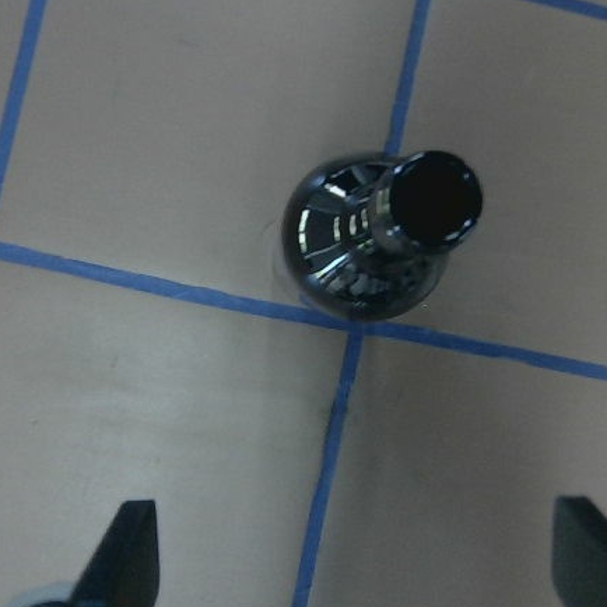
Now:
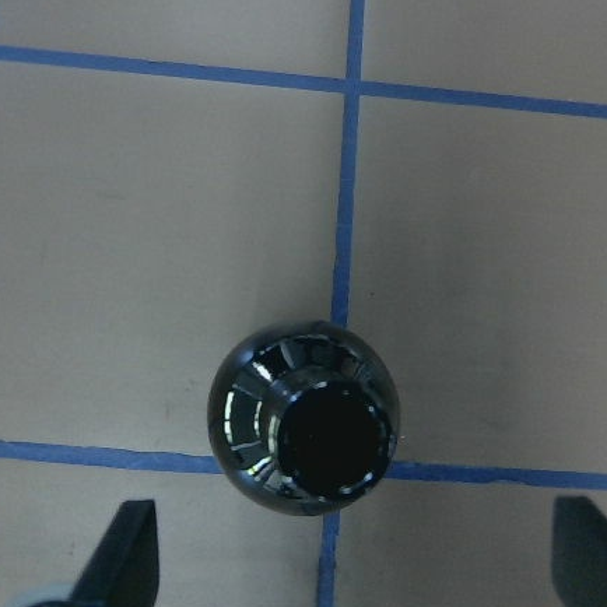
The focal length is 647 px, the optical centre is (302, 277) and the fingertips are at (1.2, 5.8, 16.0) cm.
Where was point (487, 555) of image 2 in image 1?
[483, 420]
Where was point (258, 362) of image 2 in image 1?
[330, 184]
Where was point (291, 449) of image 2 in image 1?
[396, 208]
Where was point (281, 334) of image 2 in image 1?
[351, 162]
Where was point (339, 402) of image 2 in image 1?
[441, 170]
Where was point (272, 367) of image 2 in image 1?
[345, 186]
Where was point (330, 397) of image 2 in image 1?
[433, 169]
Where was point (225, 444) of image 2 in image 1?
[298, 253]
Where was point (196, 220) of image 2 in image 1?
[264, 75]
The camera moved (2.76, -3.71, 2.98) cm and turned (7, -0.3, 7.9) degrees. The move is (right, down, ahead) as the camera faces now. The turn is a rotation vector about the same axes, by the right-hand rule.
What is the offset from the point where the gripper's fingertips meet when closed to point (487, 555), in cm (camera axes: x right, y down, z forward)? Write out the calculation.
Match in image 1: (483, 420)
Lens distortion: small
Corrected for the turn = (483, 420) rotated by (-7, 0.3, -7.9) degrees = (517, 478)
Disparity in y = 478 − 555 = -77 px
Pixels from centre = 478 − 277 = 201 px
Depth = (focal length × move down − pixels from centre × move ahead) / disparity = (647 × (-3.71) − 201 × 2.98) / (-77) = (-2400.37 − 598.98) / (-77) = -2999.35 / (-77) = 39.0 cm
Right of the camera = (x − centre x) × depth / focal length = (487 − 302) × 39.0 / 647 = 11.2 cm
Down from the camera = (y − centre y) × depth / focal length = (555 − 277) × 39.0 / 647 = 16.8 cm
Offset = (right, down, depth) − fingertips = (11.2, 16.8, 39.0) − (1.2, 5.8, 16.0) = (10.0, 11.0, 23.0) cm
Between the fingers? no
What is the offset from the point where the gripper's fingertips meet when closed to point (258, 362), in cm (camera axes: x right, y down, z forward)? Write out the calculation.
Match in image 1: (330, 184)
Lens distortion: small
Corrected for the turn = (330, 184) rotated by (-7, 0.3, -7.9) degrees = (326, 260)
Disparity in y = 260 − 362 = -102 px
Pixels from centre = 260 − 277 = -17 px
Depth = (focal length × move down − pixels from centre × move ahead) / disparity = (647 × (-3.71) − (-17) × 2.98) / (-102) = (-2400.37 − (-50.66)) / (-102) = -2349.71 / (-102) = 23.0 cm
Right of the camera = (x − centre x) × depth / focal length = (258 − 302) × 23.0 / 647 = -1.6 cm
Down from the camera = (y − centre y) × depth / focal length = (362 − 277) × 23.0 / 647 = 3.0 cm
Offset = (right, down, depth) − fingertips = (-1.6, 3.0, 23.0) − (1.2, 5.8, 16.0) = (-2.8, -2.8, 7.0) cm
Between the fingers? no
